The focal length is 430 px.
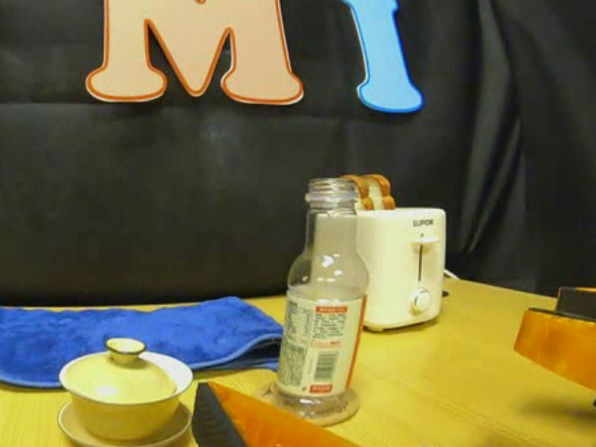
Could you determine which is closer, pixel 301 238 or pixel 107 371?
pixel 107 371

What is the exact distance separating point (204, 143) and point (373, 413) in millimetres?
465

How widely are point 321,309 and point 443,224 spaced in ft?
0.967

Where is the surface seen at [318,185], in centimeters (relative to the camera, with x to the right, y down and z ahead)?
(1.6, -3.0, 31.6)

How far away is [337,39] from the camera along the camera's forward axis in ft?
2.328

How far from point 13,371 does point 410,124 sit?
770 millimetres

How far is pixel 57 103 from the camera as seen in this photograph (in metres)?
0.495

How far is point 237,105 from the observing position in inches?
24.51

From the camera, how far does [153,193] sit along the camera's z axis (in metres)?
0.578

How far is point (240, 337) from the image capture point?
408 millimetres

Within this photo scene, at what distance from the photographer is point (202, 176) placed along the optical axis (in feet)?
1.997

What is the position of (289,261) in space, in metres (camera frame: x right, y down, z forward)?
(-0.013, 0.068, 0.698)

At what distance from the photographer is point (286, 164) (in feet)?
2.199

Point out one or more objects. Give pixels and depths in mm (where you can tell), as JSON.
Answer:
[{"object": "white toaster", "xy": [401, 266], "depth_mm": 504}, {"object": "clear plastic water bottle", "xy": [322, 306]}, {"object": "folded blue cloth", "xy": [116, 323], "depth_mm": 401}, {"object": "pale yellow ceramic teacup", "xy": [124, 393], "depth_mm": 216}, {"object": "round coaster", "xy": [317, 410], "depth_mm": 302}]

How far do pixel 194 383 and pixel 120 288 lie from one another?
0.299 metres

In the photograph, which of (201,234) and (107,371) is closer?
(107,371)

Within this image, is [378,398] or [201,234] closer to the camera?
[378,398]

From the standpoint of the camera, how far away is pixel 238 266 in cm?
66.0
